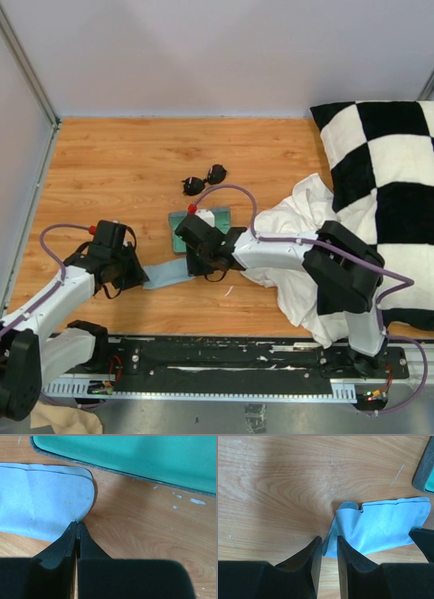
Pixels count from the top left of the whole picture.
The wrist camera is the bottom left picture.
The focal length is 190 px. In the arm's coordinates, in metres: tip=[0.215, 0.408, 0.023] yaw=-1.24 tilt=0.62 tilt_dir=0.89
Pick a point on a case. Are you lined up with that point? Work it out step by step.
Case: at (163, 439)
Spot straight below the gripper: (80, 524)
Error right in the image ≈ 0.054 m
Error up in the image ≈ 0.068 m
Image right, in the arm's axes = (cos(yaw), sin(yaw)) = (cos(-1.24), sin(-1.24)) = (0.325, -0.946)
Image up, in the arm's axes = (-sin(yaw), cos(yaw)) = (0.946, 0.325)
Move = error right * image right + error up * image up = 0.054 * (0.325, -0.946) + 0.068 * (0.946, 0.325) = (0.082, -0.029) m
Target = tip + move = (0.215, 0.408) + (0.082, -0.029) = (0.297, 0.379) m
Distance to move = sqrt(0.082^2 + (-0.029)^2) = 0.087 m
Lined up (within 0.02 m)? 0.087 >= 0.02, so no
